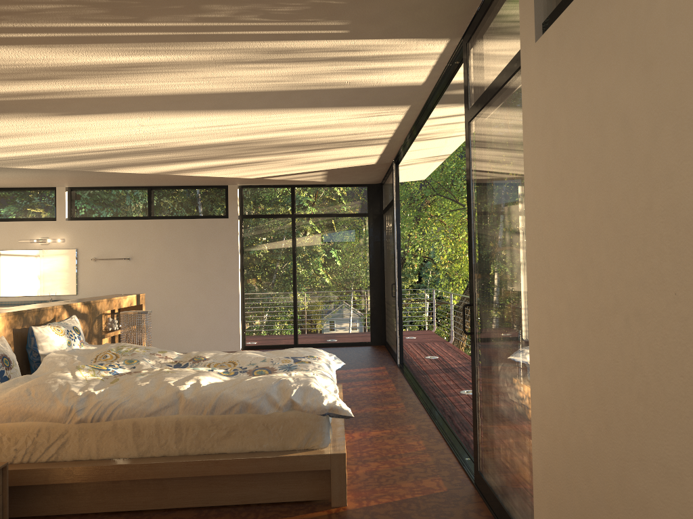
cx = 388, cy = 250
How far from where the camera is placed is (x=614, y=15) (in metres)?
1.50

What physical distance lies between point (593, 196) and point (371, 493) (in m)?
2.22

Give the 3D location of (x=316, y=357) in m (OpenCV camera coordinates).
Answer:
(-0.51, 0.75, 4.19)

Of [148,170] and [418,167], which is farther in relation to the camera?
[418,167]

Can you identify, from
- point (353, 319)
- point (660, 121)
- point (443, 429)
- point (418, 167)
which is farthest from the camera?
point (353, 319)

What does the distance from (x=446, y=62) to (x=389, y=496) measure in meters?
2.57

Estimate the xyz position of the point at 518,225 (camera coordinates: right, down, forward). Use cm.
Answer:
(53, -10, 242)

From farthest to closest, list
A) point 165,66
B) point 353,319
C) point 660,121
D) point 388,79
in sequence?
point 353,319
point 388,79
point 165,66
point 660,121

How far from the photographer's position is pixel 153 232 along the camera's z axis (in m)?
8.81

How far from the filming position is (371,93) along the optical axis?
163 inches

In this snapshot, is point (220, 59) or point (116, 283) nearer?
point (220, 59)

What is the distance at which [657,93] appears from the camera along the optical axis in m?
1.31

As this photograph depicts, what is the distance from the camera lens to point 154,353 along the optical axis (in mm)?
4159

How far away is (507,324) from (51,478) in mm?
2312

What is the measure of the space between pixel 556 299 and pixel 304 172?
5376mm

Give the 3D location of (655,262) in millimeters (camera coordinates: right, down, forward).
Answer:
(594, 27, 1331)

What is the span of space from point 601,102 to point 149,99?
272 centimetres

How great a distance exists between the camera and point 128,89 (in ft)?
10.5

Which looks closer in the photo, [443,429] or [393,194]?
[443,429]

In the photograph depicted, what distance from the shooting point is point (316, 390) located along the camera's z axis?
3.20 m

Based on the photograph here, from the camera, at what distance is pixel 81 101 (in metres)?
3.26

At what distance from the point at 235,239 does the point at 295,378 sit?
19.6ft

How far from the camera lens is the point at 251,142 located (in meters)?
4.98
